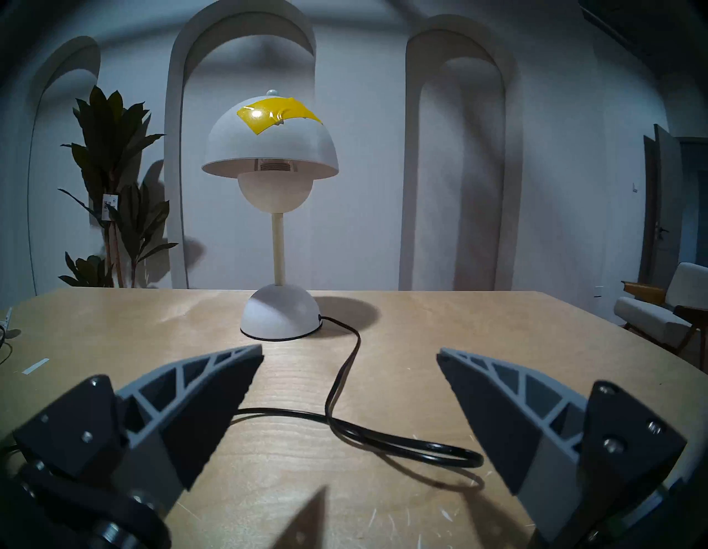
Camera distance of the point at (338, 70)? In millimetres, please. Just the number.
1503
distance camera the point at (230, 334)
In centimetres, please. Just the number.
36.5
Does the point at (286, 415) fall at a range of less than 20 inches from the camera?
yes
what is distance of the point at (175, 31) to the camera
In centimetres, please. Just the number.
125.6
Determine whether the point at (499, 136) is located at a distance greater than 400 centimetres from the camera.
no
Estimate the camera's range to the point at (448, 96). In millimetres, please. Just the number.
1779
